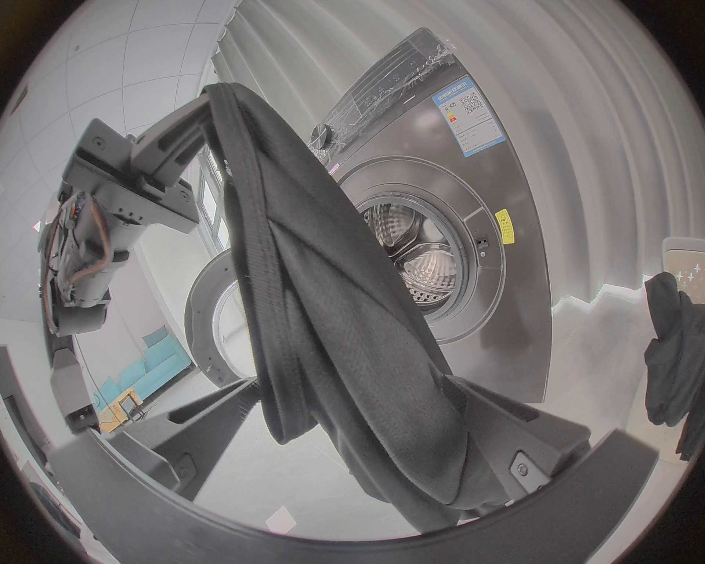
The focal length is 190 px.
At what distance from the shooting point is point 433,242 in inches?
24.49

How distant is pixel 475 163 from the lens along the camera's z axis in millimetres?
225

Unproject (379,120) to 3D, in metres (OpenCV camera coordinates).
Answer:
(0.047, -0.281, 0.270)

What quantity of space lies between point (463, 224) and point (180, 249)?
14.582 feet

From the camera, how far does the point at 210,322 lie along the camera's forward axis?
40.5cm

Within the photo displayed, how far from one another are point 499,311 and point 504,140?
28.7cm

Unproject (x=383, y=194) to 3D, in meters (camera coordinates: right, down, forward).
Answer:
(0.061, -0.172, 0.354)

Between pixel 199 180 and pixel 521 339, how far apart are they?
4269mm

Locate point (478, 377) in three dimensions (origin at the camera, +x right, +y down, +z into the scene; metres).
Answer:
(0.318, 0.242, 0.398)

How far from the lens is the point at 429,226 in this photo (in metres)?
0.598

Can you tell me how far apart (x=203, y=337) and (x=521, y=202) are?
27.47 inches

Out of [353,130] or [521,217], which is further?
[353,130]

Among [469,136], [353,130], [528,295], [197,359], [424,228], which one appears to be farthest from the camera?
[424,228]

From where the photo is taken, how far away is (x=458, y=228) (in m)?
0.299

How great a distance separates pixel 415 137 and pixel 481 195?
0.463 ft

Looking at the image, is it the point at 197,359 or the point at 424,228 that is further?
the point at 424,228

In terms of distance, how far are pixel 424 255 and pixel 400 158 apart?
0.440 m

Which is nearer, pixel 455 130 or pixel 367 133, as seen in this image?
pixel 455 130

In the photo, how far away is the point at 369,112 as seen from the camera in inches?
10.53

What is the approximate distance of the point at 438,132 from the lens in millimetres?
232

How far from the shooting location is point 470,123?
0.646 feet

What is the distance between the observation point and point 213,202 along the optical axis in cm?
261.4

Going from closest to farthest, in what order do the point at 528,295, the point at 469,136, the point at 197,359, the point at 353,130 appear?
1. the point at 469,136
2. the point at 528,295
3. the point at 353,130
4. the point at 197,359
